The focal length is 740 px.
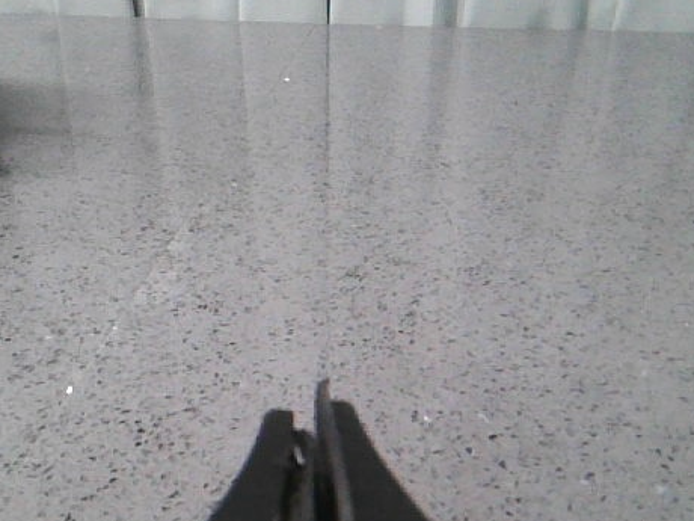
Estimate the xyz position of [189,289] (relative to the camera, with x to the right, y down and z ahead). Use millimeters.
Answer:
(-63, 12, 294)

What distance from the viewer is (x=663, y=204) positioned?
375 mm

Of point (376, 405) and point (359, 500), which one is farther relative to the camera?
point (376, 405)

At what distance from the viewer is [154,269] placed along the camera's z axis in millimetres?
306

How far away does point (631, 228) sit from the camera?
352 mm

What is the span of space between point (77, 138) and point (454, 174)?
0.738 feet

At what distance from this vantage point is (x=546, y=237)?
34.1 cm

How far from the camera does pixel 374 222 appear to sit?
1.149 feet

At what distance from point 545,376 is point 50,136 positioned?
330 millimetres

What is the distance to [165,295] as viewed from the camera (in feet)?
0.949

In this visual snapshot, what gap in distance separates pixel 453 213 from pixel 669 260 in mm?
94

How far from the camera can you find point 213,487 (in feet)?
0.668

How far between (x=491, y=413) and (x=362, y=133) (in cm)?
25.9

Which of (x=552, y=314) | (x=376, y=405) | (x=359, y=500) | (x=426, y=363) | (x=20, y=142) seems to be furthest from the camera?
(x=20, y=142)

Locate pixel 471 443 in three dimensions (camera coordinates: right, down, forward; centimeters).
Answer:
(3.7, 5.4, 22.3)

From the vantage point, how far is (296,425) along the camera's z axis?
10.5 cm

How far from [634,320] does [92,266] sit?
0.215 meters

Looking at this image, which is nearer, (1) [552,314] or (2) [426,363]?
(2) [426,363]

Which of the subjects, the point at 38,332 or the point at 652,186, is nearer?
the point at 38,332

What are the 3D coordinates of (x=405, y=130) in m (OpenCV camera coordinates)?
(0.036, -0.081, 0.466)

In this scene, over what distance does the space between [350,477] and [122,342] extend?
0.190m

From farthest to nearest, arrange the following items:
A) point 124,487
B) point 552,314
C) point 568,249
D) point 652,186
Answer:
point 652,186
point 568,249
point 552,314
point 124,487

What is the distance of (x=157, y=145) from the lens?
43.3cm
